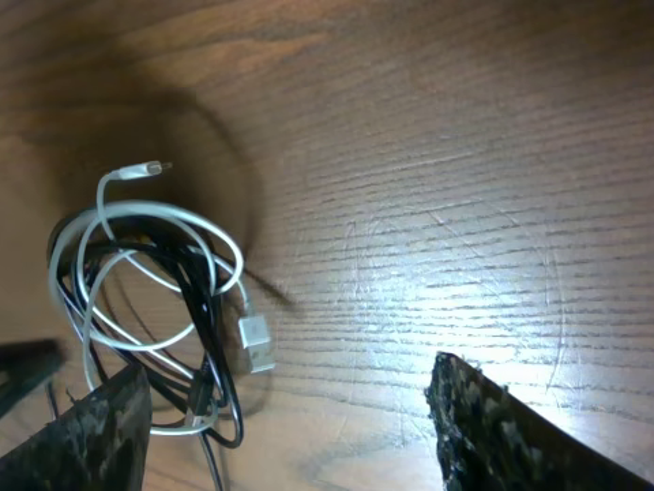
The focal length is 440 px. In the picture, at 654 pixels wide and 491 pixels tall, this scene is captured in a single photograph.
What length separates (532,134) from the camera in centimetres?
16.2

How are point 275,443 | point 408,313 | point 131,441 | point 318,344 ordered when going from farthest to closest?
1. point 275,443
2. point 318,344
3. point 408,313
4. point 131,441

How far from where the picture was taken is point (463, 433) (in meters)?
0.08

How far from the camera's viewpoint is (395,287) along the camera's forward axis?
7.91 inches

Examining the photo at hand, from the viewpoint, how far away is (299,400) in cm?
24.5

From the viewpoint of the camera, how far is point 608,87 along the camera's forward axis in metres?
0.15

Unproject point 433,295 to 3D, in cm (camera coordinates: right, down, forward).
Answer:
(4.5, 2.1, 19.6)

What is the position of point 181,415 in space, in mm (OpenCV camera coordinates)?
(-98, 115, 289)

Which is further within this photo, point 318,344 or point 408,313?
point 318,344

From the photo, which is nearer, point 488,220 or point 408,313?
point 488,220

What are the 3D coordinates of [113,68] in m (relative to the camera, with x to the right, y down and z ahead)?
(-0.110, -0.091, 0.216)

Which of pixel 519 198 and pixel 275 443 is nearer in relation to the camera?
pixel 519 198

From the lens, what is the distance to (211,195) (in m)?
0.22

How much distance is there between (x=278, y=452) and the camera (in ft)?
0.87

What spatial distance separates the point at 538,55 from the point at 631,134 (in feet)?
0.13

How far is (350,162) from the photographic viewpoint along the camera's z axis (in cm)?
18.9

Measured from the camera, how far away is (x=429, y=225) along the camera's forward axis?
0.19m

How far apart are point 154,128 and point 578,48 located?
0.18 m

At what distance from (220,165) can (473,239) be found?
120mm

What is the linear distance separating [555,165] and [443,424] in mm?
111

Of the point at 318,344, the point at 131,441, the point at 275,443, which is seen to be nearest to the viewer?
the point at 131,441

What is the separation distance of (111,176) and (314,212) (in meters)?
0.12
